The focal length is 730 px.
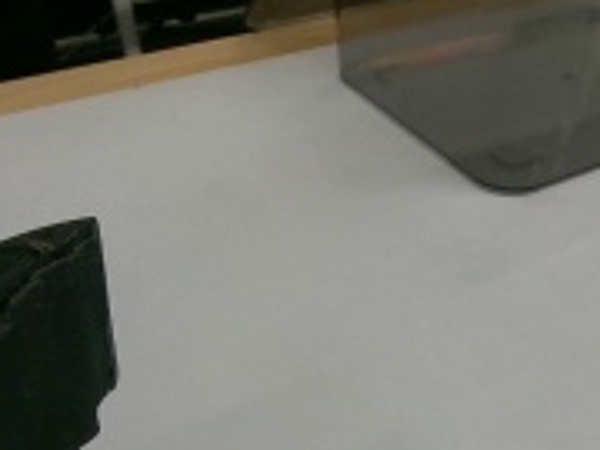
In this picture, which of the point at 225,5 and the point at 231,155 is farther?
the point at 225,5

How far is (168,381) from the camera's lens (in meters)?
0.243

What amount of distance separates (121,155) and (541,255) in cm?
20.8

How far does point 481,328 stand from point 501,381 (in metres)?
0.026

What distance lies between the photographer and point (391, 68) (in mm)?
360

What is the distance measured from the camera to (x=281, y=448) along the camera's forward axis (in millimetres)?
216

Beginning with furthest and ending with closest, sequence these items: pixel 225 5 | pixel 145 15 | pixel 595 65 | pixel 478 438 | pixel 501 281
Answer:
pixel 225 5 > pixel 145 15 > pixel 595 65 > pixel 501 281 > pixel 478 438

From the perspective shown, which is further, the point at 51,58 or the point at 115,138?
the point at 51,58

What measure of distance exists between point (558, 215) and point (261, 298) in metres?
0.130

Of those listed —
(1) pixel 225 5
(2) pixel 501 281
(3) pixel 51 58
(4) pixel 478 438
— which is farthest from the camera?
(1) pixel 225 5

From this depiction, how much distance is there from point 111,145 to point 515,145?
200 millimetres

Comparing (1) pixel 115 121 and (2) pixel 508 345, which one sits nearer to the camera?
(2) pixel 508 345

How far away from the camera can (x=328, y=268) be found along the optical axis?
0.927 ft

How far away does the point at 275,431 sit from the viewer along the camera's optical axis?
8.73 inches

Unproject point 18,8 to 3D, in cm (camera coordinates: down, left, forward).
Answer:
(-45.6, 58.4, 161.3)

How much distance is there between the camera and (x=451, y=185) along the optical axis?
1.059 feet

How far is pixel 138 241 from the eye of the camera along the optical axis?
30.8cm

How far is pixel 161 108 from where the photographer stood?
40.6cm

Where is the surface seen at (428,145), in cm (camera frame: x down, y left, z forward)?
(-3.9, -6.3, 34.9)

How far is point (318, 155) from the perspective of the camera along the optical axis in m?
0.354

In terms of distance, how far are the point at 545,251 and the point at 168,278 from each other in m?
0.147

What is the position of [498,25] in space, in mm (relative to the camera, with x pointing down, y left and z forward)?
(-77, -77, 272)

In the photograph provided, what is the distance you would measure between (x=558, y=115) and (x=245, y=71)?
0.208 m
